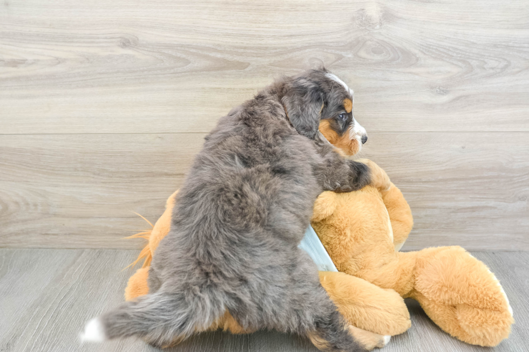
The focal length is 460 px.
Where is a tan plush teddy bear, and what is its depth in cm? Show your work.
Pixel: (384, 270)
Endpoints: (136, 235), (506, 297)
Size in pixels = sqrt((506 - 136)^2 + (297 - 235)^2) = 375 px
True size: about 49.0 cm
Distance from the camera = focal length * true size / size in pixels = 460 * 49.0 / 375 = 60.1 cm
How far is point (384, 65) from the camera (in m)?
0.730
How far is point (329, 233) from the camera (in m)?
0.607
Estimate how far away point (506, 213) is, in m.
0.792
